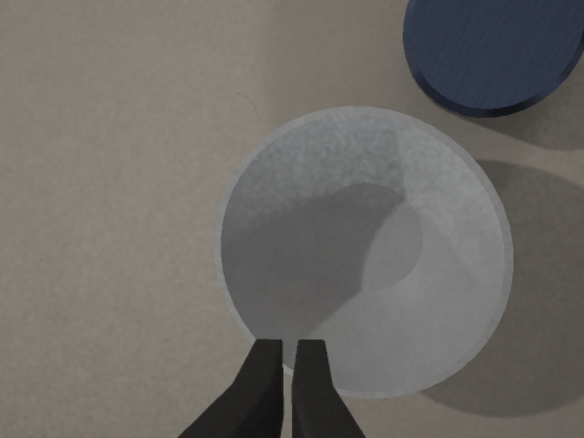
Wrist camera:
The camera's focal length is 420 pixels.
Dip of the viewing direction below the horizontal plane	68 degrees
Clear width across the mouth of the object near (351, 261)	14.7cm
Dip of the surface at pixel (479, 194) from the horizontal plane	69 degrees
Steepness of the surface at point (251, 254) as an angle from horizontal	56 degrees
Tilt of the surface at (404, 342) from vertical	38 degrees
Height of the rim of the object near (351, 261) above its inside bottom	5.2cm
